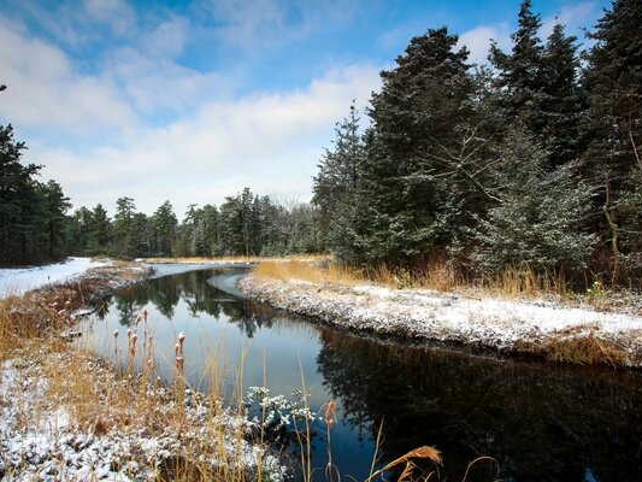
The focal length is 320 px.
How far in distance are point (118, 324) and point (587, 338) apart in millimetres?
12380

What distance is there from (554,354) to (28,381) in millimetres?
9439

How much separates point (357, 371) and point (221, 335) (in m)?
4.32

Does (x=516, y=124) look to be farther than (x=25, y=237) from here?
No

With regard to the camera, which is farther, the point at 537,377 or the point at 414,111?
the point at 414,111

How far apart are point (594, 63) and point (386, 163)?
41.8 feet

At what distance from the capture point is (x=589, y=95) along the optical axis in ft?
46.9

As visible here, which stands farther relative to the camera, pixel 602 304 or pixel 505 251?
pixel 505 251

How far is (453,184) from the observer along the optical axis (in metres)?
13.6

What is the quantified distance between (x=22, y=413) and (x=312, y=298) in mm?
9929

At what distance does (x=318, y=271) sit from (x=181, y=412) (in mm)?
14908

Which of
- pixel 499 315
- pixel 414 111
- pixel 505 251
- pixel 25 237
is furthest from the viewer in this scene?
pixel 25 237

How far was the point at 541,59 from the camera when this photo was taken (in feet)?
53.0

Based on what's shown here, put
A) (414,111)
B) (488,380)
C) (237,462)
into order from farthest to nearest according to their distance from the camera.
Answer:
1. (414,111)
2. (488,380)
3. (237,462)

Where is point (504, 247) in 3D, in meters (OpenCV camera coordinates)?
(6.01, 0.22, 10.93)

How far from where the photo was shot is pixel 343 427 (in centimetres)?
477

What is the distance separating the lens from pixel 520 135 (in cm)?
1255

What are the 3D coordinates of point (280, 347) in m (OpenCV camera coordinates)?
(-1.10, 2.81, 8.44)

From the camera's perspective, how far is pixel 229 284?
2221 cm

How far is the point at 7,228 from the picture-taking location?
26.3 meters

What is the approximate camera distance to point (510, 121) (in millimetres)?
16329

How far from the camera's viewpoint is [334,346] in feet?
28.2

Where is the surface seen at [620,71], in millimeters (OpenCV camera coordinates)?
(13108, -7421, 14783)
